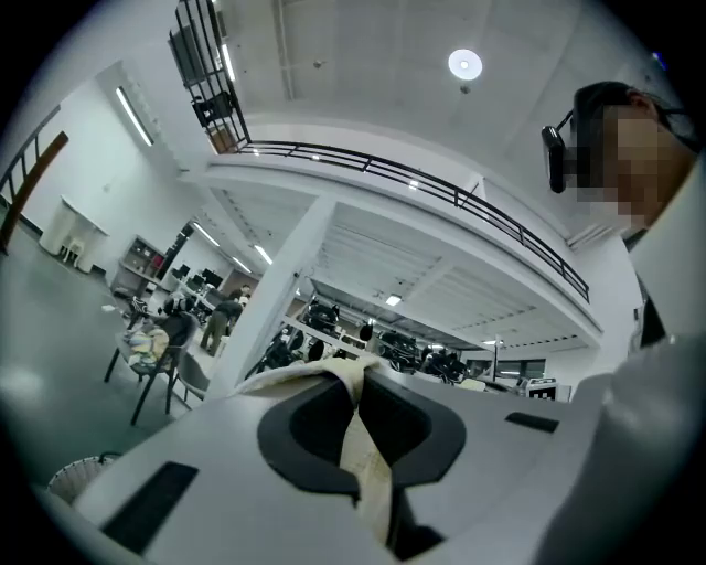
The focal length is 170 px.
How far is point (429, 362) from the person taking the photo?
4.726 feet

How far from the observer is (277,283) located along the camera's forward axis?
1245 mm

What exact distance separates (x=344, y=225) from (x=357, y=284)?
1.813 meters

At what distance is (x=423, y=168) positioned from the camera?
2932 millimetres

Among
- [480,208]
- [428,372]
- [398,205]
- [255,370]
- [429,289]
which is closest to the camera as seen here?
[255,370]

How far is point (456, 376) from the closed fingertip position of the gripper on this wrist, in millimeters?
1559

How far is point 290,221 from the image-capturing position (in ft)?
8.675

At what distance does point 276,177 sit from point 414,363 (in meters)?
2.415

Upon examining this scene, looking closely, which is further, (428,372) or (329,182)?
(329,182)

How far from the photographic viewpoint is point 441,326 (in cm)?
130.7

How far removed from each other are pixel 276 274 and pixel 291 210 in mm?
1569

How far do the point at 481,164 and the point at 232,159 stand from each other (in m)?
4.343

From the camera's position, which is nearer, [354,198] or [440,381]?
[440,381]

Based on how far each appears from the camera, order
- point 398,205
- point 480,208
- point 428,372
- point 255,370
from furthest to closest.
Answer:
point 480,208
point 398,205
point 428,372
point 255,370

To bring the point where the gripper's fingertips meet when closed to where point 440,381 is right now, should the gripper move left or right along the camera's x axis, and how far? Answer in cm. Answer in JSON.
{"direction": "right", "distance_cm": 70.0}

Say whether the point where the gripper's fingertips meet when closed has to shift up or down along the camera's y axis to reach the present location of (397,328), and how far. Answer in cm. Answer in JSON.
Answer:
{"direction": "down", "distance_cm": 45.0}

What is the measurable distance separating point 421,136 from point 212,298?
642.3 centimetres

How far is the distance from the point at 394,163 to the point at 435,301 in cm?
260.1

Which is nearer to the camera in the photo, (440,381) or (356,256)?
(440,381)

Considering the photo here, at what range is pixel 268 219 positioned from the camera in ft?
9.228

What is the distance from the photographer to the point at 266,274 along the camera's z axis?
1.265m

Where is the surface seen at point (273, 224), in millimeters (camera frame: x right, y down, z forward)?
(-1521, -1173, 2929)

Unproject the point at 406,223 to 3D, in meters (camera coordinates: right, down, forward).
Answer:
(0.526, -0.601, 1.517)

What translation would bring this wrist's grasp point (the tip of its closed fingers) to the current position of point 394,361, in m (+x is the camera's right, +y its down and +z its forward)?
(0.315, 0.530, 1.083)

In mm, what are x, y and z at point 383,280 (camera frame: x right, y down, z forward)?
(619, -91, 3273)

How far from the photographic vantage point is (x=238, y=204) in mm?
2718

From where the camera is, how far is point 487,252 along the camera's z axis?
1.470m
